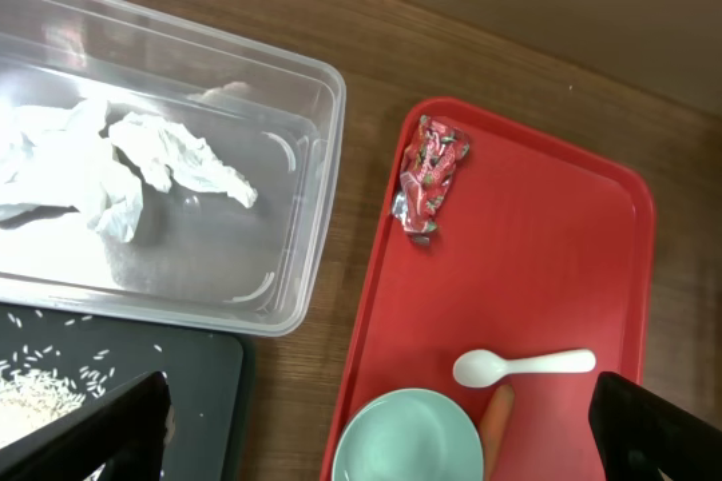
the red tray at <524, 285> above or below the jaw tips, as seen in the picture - above
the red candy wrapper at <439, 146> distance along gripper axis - 0.332 metres
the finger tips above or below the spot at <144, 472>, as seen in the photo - above
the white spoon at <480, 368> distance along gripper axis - 0.227 metres
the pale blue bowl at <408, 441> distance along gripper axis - 0.175 metres
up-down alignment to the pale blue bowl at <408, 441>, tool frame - 0.231 metres down
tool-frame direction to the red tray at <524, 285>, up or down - down
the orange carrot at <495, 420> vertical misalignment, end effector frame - 0.232 metres down
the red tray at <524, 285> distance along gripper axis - 0.294 metres
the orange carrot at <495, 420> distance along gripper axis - 0.197 metres
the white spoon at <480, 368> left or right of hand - right
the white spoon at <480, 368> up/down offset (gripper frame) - 0.199 metres down
